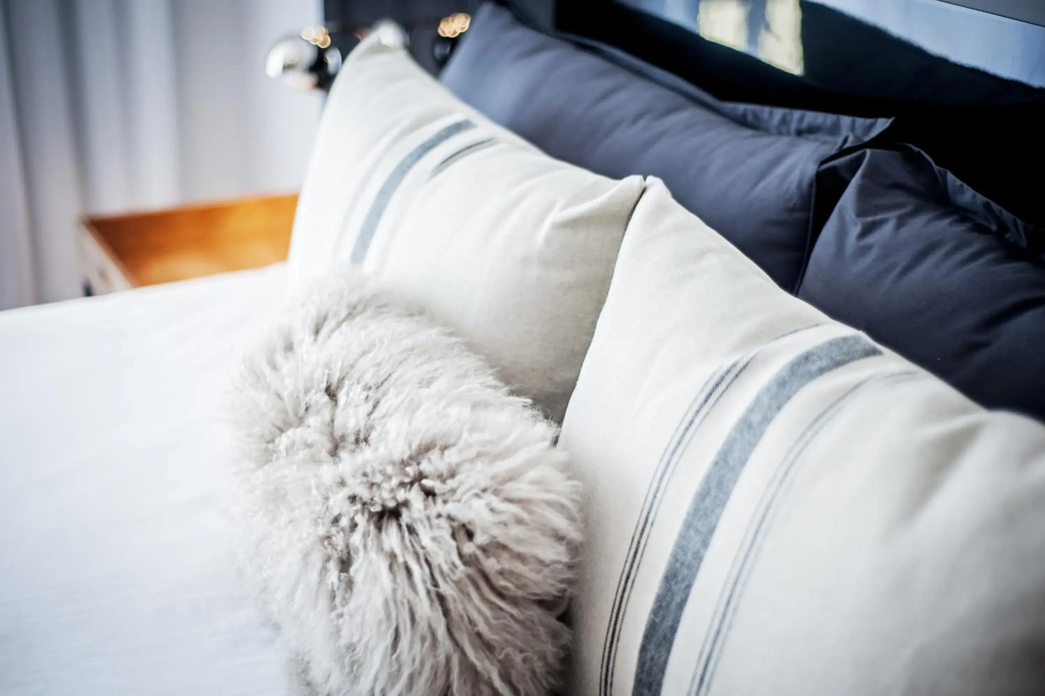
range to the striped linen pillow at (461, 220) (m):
1.70
